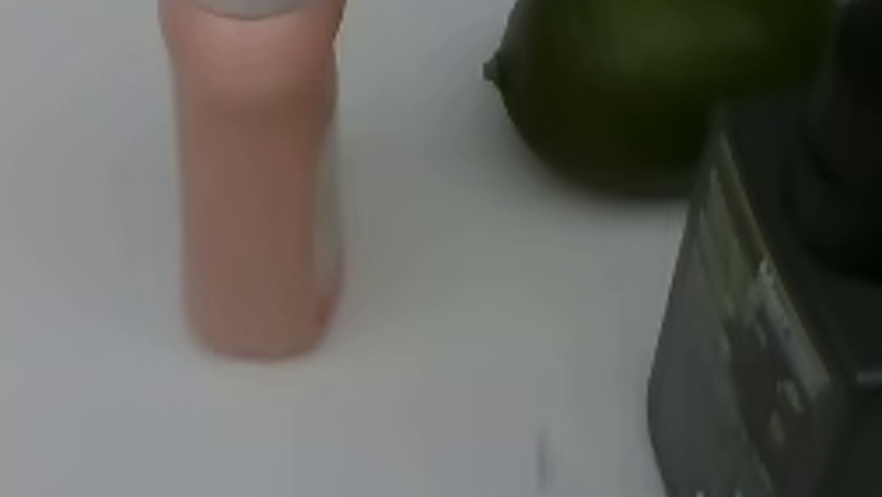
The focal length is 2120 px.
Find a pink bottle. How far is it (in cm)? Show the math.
Location: (260, 117)
Edge pixels: (173, 106), (337, 106)
Span in the image = 337 - 173 = 164 px
Actual span ≈ 3.0 cm
Depth = focal length * actual span / span in the image = 2120 * 3.0 / 164 = 38.8 cm
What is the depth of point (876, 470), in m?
0.33
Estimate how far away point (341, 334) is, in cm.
44.2
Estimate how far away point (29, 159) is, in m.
0.47
